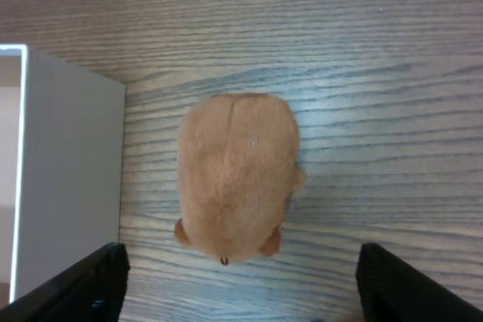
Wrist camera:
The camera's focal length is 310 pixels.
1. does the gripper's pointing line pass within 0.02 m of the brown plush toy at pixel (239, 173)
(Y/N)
Y.
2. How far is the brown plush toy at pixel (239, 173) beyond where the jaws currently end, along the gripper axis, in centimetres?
7.1 cm.
